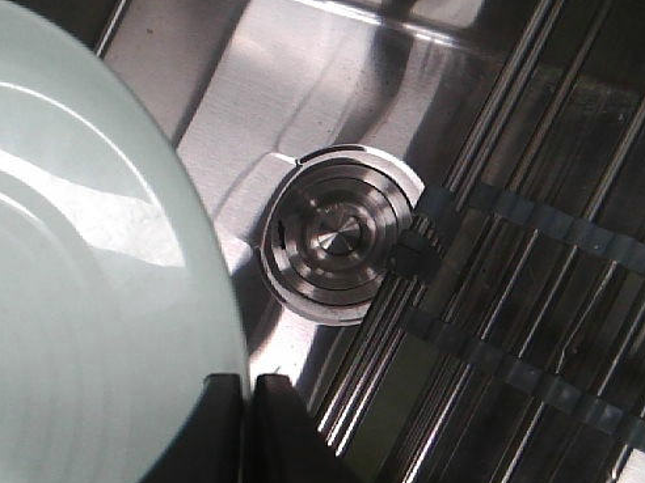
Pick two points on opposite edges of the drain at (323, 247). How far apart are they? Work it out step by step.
True span: about 13.9 cm
Opposite edges: (293, 309), (372, 148)
Span in the image = sqrt((372 - 293)^2 + (309 - 148)^2) = 179 px
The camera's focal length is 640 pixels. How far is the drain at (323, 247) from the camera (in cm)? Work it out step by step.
Depth = focal length * true span / span in the image = 640 * 13.9 / 179 = 49.7 cm
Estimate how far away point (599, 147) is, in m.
0.425
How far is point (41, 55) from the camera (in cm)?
13.4
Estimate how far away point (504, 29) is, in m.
0.425
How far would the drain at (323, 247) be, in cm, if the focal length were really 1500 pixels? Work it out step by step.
Depth = focal length * true span / span in the image = 1500 * 13.9 / 179 = 116.5 cm
